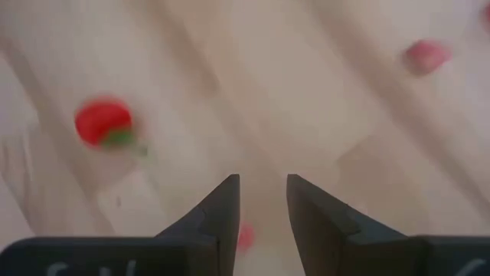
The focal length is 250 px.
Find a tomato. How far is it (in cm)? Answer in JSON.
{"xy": [102, 118], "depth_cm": 18.6}
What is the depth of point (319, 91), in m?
0.218
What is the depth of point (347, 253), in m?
0.058
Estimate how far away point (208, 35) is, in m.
0.218
